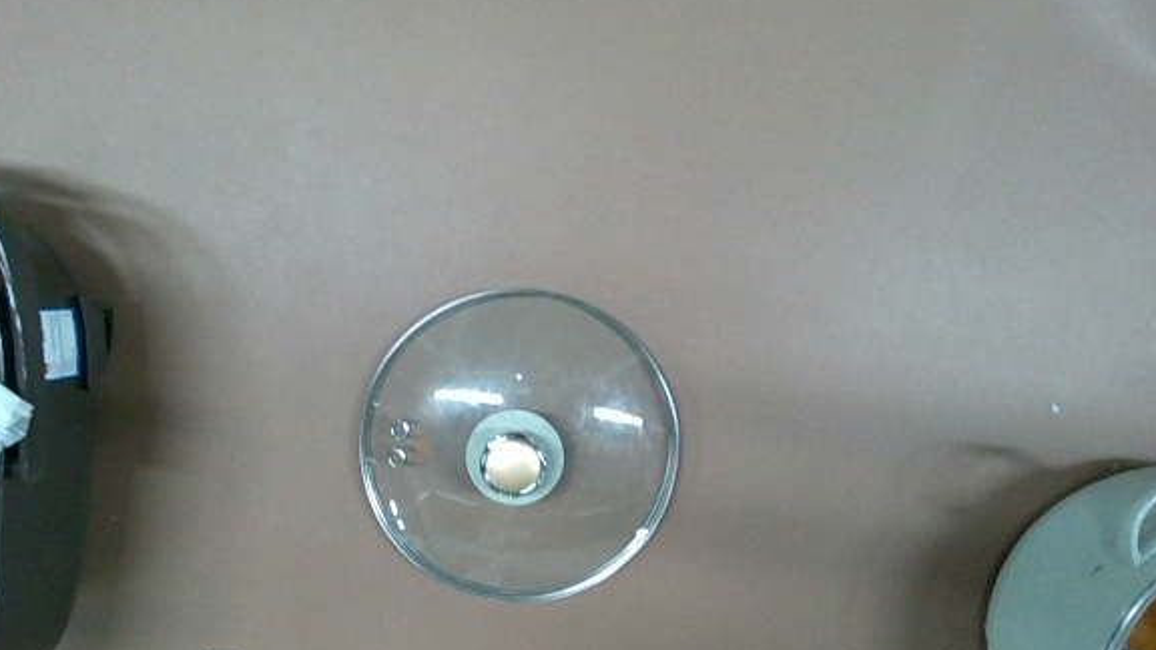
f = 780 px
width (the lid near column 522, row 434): 23.9 centimeters
